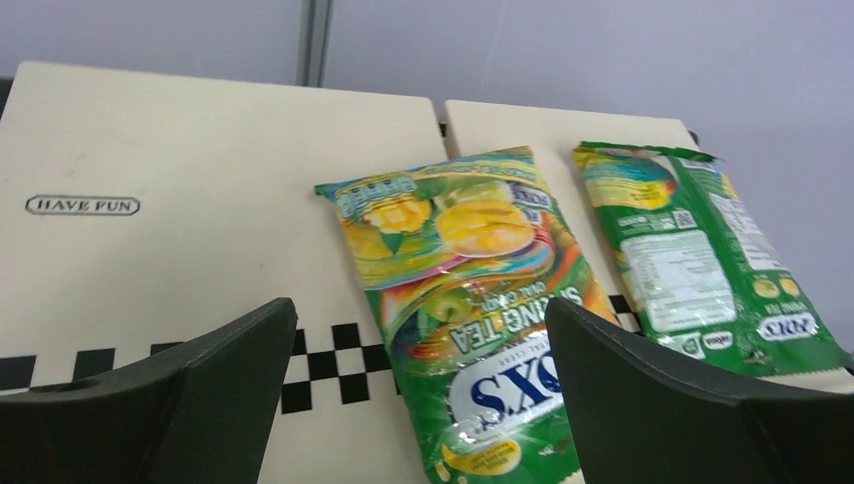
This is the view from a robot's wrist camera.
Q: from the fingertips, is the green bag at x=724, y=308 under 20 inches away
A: Yes.
